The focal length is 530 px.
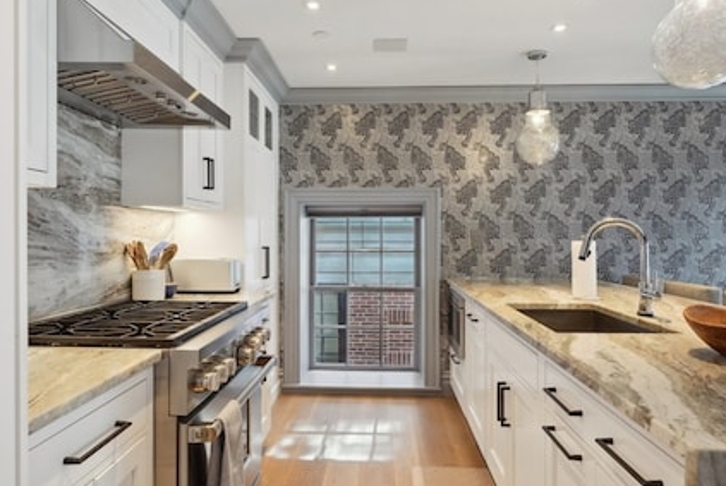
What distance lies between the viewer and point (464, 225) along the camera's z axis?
4.57m

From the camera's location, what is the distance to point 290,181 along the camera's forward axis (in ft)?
15.0

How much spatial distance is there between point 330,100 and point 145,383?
3.44 metres

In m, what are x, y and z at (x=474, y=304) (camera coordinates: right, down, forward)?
(0.68, 0.38, 3.22)

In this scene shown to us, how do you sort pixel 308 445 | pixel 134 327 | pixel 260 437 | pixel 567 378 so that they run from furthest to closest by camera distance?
pixel 308 445, pixel 260 437, pixel 134 327, pixel 567 378

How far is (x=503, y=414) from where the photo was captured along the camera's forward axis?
227cm

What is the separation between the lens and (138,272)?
2.70 metres

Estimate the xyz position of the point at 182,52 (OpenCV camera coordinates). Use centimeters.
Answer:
(-93, -99, 277)

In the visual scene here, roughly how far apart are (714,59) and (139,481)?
2063mm

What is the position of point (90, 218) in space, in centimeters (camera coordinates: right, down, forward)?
(-121, -11, 238)

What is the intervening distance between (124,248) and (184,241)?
0.66 m

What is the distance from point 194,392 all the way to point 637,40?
136 inches

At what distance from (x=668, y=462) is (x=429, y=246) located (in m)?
3.64

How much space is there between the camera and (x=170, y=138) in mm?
2651

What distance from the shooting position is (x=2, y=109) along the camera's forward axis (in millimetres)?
819

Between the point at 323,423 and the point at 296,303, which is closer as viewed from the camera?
the point at 323,423

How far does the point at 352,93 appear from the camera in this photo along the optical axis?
4521 millimetres

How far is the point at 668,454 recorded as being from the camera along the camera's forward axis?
3.02ft

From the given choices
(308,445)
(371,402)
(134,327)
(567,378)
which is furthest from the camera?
(371,402)

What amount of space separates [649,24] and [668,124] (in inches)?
64.1

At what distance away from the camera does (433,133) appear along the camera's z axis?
457 centimetres

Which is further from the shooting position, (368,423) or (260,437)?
(368,423)

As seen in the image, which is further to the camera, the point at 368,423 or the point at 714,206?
the point at 714,206
